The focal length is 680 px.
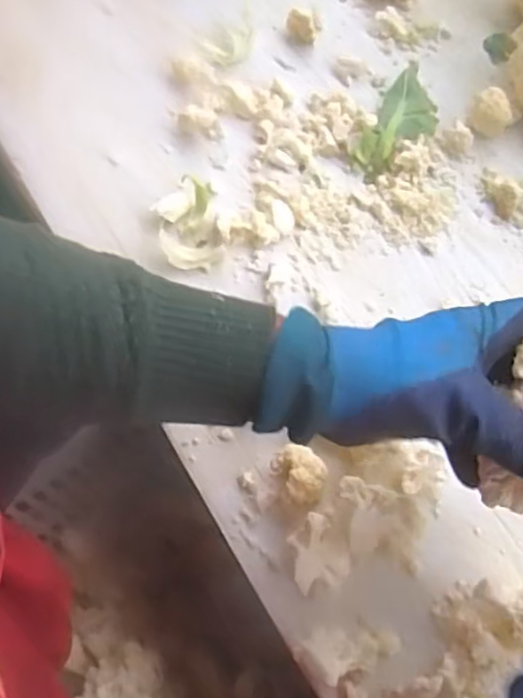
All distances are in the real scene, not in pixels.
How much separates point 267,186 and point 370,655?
430 mm

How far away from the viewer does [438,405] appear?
331 millimetres

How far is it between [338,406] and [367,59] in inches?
20.77

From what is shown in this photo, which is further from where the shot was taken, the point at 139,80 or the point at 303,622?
the point at 139,80

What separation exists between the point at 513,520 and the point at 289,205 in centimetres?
34.6

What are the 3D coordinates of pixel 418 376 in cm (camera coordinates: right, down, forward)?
(8.0, 1.5, 33.9)

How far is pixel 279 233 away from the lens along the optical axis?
2.039ft

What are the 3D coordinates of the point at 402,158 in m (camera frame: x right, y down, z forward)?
(0.134, -0.175, 0.647)

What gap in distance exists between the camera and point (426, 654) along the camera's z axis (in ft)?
1.37

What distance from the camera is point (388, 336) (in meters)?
0.36

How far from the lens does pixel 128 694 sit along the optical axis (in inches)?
22.36

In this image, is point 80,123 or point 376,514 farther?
point 80,123

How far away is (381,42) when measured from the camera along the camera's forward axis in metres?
0.76

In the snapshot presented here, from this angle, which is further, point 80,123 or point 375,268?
point 80,123

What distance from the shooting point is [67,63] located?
802 millimetres

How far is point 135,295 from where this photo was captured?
35.2cm

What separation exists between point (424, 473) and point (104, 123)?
0.49 metres

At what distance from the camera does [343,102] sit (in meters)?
0.70

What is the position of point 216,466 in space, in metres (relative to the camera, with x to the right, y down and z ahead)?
(-0.032, 0.089, 0.509)

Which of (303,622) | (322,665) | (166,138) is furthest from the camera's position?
(166,138)

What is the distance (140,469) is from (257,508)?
0.903 feet

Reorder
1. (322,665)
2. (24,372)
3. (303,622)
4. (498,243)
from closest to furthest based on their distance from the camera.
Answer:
(24,372) < (322,665) < (303,622) < (498,243)

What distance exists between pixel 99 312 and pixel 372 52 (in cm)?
54.1
